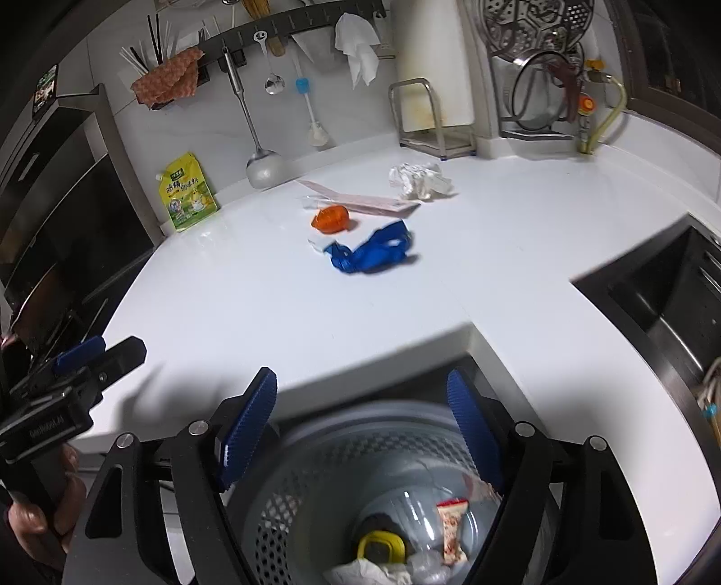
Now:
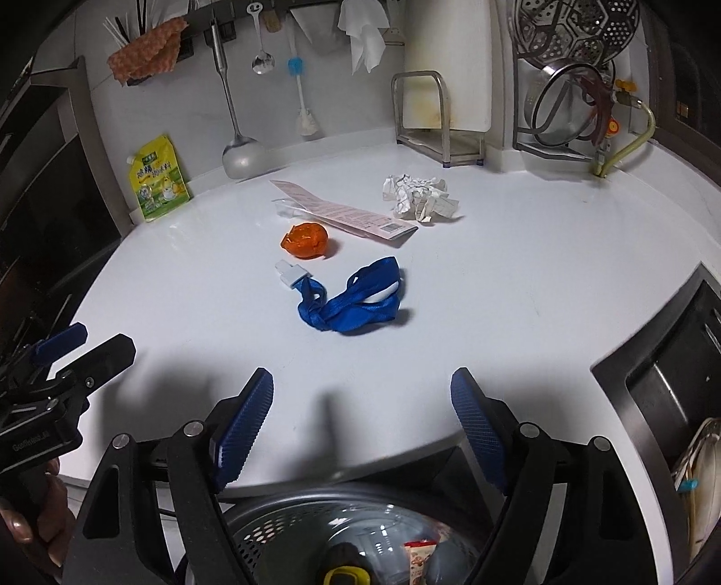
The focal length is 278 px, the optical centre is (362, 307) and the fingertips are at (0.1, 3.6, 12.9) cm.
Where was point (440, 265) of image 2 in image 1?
[439, 226]
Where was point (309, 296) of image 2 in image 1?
[339, 253]
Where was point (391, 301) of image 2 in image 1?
[403, 245]
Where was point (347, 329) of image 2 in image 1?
[369, 266]
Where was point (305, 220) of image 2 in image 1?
[329, 205]
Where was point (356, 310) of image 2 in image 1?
[376, 251]
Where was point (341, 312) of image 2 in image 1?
[364, 254]
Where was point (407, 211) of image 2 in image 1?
[410, 192]
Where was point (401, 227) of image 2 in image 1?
[407, 204]
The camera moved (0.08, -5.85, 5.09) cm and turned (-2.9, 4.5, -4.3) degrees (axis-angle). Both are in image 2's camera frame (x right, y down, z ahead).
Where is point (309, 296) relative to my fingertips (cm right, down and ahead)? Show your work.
Same point in image 1: (339, 253)
Lens distortion: small
Without the rotation = (339, 253) rotated by (2.9, -4.5, 4.3) degrees = (321, 235)
Parallax in y = 235 - 296 = -61 px
Pixels from centre = 235 - 307 = -72 px
Depth = (focal length × move down - pixels from centre × move ahead) / parallax = (278 × (-5.85) - (-72) × 5.09) / (-61) = (-1626.3 - (-366.48)) / (-61) = -1259.82 / (-61) = 20.7 cm
Right of the camera = (x - centre x) × depth / focal length = (309 - 362) × 20.7 / 278 = -3.9 cm
Down from the camera = (y - centre y) × depth / focal length = (296 - 307) × 20.7 / 278 = -0.8 cm
Offset = (right, down, depth) - fingertips = (-3.9, -0.8, 20.7) - (0.1, 3.6, 12.9) = (-4.0, -4.4, 7.8) cm
If I closed now, would that point be between the fingertips? no
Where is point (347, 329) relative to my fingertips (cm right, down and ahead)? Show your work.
Same point in image 1: (369, 266)
Lens distortion: small
Without the rotation = (369, 266) rotated by (2.9, -4.5, 4.3) degrees = (351, 251)
Parallax in y = 251 - 329 = -78 px
Pixels from centre = 251 - 307 = -56 px
Depth = (focal length × move down - pixels from centre × move ahead) / parallax = (278 × (-5.85) - (-56) × 5.09) / (-78) = (-1626.3 - (-285.04)) / (-78) = -1341.26 / (-78) = 17.2 cm
Right of the camera = (x - centre x) × depth / focal length = (347 - 362) × 17.2 / 278 = -0.9 cm
Down from the camera = (y - centre y) × depth / focal length = (329 - 307) × 17.2 / 278 = 1.4 cm
Offset = (right, down, depth) - fingertips = (-0.9, 1.4, 17.2) - (0.1, 3.6, 12.9) = (-1.0, -2.2, 4.3) cm
If I closed now, would that point be between the fingertips? no
